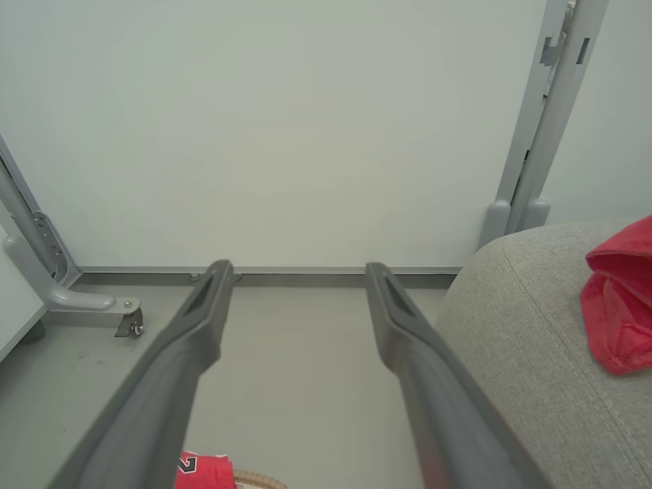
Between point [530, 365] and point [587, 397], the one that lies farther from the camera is point [530, 365].
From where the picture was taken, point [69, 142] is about 58.6 cm away.
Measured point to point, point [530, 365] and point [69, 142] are 78.4 cm apart.
